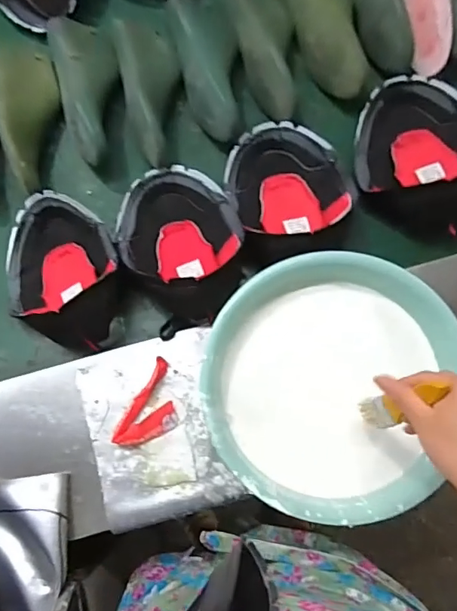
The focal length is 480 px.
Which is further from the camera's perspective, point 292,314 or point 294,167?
point 294,167

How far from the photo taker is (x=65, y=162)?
772 mm

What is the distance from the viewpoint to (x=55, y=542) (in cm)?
58.5

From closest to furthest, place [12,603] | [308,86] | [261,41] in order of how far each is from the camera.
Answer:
[12,603] < [261,41] < [308,86]

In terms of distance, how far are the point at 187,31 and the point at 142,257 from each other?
32.1 centimetres

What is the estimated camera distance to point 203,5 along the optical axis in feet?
2.726

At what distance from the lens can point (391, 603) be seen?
47.7cm

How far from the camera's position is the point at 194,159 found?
0.765 metres

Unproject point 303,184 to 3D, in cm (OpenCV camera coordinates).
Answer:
(10.8, -16.9, 74.3)

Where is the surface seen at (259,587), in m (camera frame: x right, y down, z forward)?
(0.028, 0.255, 0.405)

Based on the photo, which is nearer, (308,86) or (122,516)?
(122,516)

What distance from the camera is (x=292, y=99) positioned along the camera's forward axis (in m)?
0.741

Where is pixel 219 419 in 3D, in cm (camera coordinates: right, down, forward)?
(-1.1, 13.8, 55.8)

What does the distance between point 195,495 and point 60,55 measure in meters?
0.666

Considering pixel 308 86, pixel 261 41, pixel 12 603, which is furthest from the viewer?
pixel 308 86

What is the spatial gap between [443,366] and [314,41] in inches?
20.55

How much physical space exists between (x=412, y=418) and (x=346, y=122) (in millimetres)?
503

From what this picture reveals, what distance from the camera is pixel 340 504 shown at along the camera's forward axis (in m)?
0.521

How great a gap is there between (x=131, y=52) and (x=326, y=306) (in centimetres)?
45.2

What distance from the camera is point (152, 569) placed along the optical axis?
0.664m

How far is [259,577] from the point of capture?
1.350ft

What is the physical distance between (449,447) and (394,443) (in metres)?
0.198
